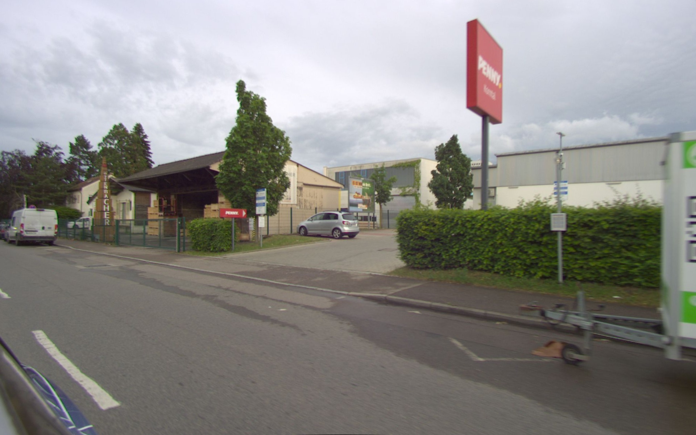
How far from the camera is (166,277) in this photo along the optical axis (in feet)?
36.3

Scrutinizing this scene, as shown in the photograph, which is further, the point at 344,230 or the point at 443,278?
the point at 344,230

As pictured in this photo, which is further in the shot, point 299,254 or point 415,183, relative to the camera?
point 415,183

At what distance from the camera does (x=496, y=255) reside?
8.69 meters

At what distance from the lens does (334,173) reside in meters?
59.8

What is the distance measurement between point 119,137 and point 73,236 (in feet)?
190

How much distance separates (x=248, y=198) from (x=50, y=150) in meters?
76.5

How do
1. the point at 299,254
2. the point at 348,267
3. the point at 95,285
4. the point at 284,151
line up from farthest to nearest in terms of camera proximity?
1. the point at 284,151
2. the point at 299,254
3. the point at 348,267
4. the point at 95,285

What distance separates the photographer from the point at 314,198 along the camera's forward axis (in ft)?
106

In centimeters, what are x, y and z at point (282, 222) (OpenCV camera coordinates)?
(-490, 48, 2961)

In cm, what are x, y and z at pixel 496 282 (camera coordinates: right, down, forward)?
(352, 149, 829)

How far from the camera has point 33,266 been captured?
13996 millimetres

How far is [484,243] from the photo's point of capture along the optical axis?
8.91m

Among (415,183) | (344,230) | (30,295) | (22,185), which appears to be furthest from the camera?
(22,185)

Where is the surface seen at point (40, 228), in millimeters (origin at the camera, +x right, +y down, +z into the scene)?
(-20767, 797, 24893)

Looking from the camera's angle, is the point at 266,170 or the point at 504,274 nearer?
the point at 504,274

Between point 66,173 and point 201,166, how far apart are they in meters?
61.7

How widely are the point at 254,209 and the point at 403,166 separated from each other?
35.2 meters

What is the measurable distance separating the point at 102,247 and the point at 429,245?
24.4 meters

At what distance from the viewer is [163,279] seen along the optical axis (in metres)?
10.7

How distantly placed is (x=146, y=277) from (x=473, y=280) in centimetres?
934

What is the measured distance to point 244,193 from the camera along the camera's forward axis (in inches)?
788

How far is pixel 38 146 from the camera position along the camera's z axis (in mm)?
71199
